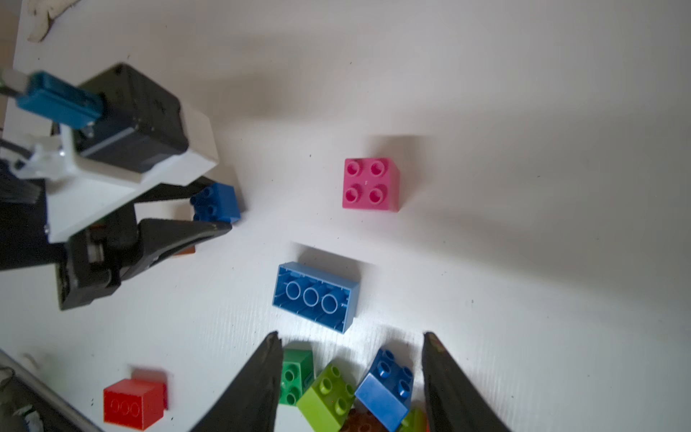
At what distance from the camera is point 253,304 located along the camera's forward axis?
0.221 m

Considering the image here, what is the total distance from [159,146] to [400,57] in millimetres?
171

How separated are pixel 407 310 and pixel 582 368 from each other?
10.5 cm

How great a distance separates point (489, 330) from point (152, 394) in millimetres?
316

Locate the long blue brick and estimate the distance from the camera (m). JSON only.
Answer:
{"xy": [315, 295], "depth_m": 0.185}

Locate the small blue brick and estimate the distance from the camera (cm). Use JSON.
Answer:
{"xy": [215, 203], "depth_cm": 21.0}

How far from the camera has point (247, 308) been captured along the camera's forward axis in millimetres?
223

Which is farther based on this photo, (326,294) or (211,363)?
(211,363)

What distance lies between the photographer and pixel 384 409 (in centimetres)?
15.3

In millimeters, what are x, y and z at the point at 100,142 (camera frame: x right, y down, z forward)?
(-111, -29, 107)

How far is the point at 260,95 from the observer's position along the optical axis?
22.8 centimetres

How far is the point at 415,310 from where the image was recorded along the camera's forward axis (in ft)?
0.583

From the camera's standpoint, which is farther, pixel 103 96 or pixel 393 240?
pixel 393 240

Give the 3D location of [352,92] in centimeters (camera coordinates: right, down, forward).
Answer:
(0.3, -9.2, 19.9)

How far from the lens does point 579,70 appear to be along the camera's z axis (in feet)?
0.501

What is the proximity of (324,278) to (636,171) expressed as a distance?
0.204m

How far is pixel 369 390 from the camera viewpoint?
15.7 centimetres

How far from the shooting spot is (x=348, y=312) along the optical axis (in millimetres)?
173

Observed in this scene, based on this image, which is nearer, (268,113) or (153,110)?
(153,110)
